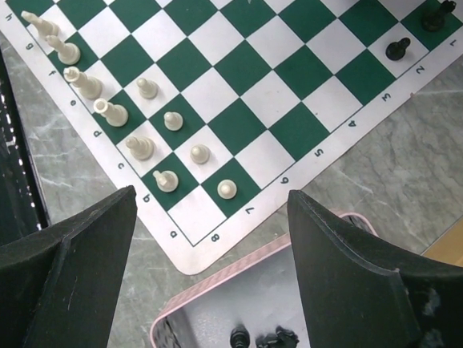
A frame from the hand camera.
If this image were split down the middle into two tiles, which tile would lack the black chessmen @ column 395, row 51, left or right?
left
With the picture turned half a revolution, where would the black chessmen @ column 395, row 51 lie relative to the gripper, right or left?
left
